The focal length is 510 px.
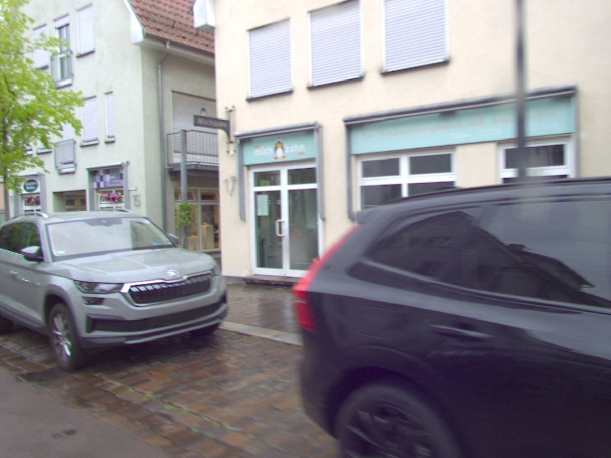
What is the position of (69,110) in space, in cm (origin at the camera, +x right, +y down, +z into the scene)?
(-549, -271, 1239)

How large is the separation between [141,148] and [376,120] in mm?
8386

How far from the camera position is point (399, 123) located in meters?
8.62

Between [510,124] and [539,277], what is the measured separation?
225 inches

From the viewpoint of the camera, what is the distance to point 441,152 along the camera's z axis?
27.2 feet

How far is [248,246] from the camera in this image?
36.0ft

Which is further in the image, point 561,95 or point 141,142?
point 141,142

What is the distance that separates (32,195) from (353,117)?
14.5m

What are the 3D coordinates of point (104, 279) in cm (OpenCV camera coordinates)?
(-199, 49, 527)

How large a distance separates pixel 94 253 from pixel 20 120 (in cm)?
622

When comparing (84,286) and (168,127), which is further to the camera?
(168,127)

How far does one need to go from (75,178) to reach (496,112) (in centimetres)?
1390

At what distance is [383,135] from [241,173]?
3.51 metres

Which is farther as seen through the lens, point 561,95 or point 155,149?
point 155,149

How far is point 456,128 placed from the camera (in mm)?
8001

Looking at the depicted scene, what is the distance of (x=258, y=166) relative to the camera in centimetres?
1081

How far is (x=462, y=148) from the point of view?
799 centimetres

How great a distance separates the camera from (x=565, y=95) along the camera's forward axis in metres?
7.02

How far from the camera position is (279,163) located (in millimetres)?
10435

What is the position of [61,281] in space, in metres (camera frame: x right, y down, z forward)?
(-2.47, 0.52, 5.43)

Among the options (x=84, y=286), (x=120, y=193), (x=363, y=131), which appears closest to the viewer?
(x=84, y=286)

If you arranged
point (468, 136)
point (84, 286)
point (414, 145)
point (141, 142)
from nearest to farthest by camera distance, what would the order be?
1. point (84, 286)
2. point (468, 136)
3. point (414, 145)
4. point (141, 142)

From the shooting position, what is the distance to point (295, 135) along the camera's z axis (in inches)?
393
